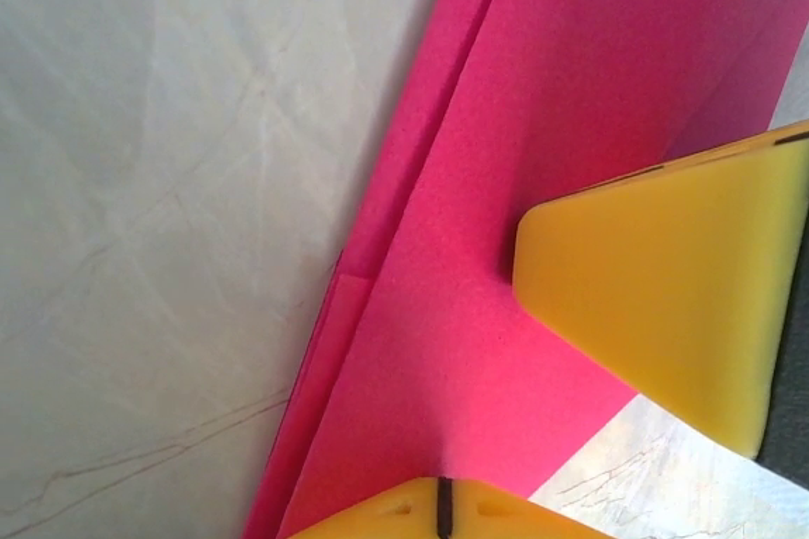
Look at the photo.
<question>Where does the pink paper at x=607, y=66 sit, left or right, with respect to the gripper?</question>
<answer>right</answer>
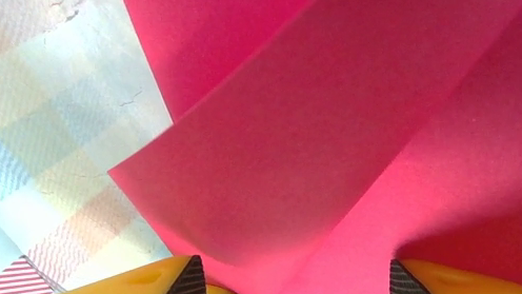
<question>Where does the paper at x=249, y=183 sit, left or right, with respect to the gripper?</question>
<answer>left</answer>
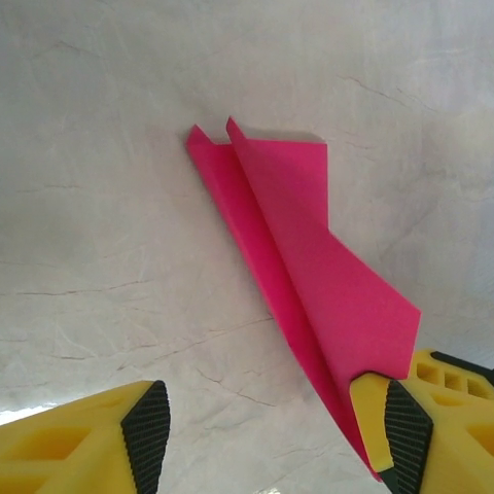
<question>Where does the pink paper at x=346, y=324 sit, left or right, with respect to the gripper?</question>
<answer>right</answer>
